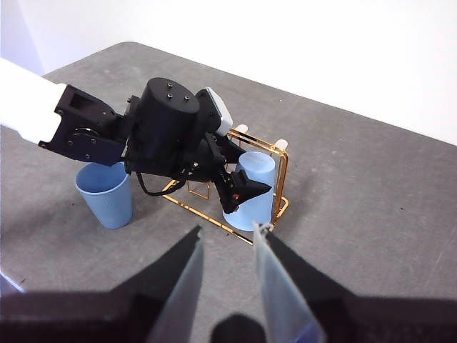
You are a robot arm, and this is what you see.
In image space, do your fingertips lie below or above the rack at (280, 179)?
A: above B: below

B

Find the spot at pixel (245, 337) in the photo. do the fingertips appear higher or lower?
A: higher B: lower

A

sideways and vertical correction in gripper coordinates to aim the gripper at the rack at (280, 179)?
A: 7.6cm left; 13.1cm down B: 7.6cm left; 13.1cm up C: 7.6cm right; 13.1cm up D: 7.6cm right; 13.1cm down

D

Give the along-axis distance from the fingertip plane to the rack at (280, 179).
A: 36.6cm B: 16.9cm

A

